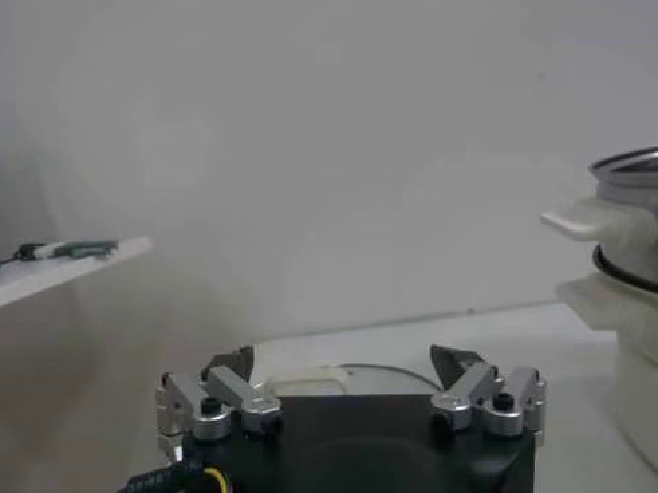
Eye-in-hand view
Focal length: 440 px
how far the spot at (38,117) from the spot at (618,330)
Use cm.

Around 82.9 centimeters.

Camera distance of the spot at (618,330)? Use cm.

27.9 centimeters, roughly.

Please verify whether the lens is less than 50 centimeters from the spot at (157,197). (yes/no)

No.

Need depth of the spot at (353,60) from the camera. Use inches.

About 24.6 inches.

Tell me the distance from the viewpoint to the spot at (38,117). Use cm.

Roughly 70.6 centimeters from the viewpoint.

